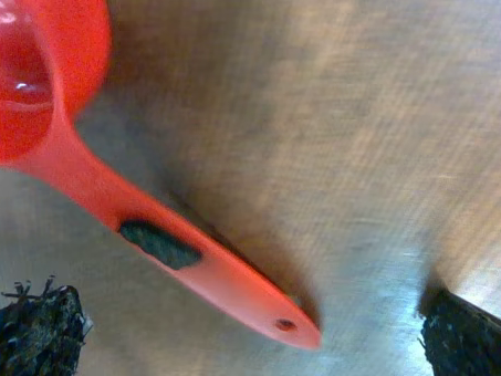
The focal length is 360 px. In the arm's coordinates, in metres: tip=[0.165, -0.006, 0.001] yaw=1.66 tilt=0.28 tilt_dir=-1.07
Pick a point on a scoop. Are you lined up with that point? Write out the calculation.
Scoop: at (10, 33)
Going straight down, the gripper lands at: (265, 286)
Offset right in the picture ≈ -0.056 m
Offset up in the picture ≈ 0.065 m
Picture right, in the arm's axes = (cos(yaw), sin(yaw)) = (cos(1.66), sin(1.66)) = (-0.089, 0.996)
Picture up, in the arm's axes = (-sin(yaw), cos(yaw)) = (-0.996, -0.089)
Move = offset right × picture right + offset up × picture up = -0.056 × (-0.089, 0.996) + 0.065 × (-0.996, -0.089) = (-0.060, -0.062) m
Goal = tip + move = (0.165, -0.006) + (-0.060, -0.062) = (0.105, -0.068) m
Length of the move = √((-0.060)² + (-0.062)²) = 0.086 m
Lined up (within 0.02 m)? 0.086 ≥ 0.02, so no
